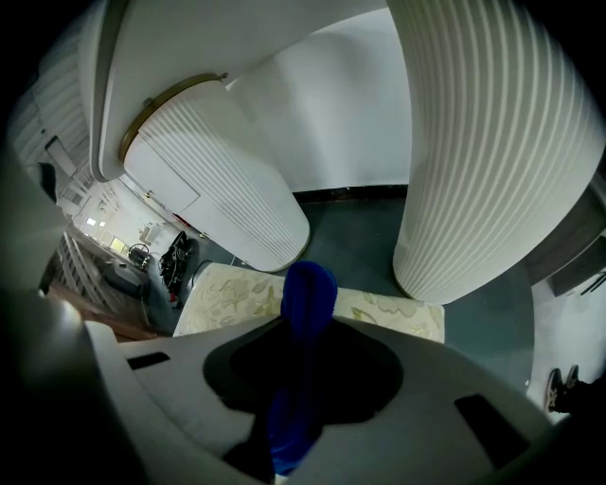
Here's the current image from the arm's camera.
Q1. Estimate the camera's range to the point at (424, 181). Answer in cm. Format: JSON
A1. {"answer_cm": 17.1}

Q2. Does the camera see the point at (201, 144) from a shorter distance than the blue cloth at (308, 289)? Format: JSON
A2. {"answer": false}

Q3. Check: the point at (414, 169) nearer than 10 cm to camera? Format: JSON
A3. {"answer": false}

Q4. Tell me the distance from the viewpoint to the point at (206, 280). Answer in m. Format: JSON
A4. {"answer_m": 0.200}

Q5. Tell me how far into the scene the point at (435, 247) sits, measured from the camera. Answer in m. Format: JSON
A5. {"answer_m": 0.206}

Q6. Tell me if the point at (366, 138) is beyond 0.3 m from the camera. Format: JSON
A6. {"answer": true}

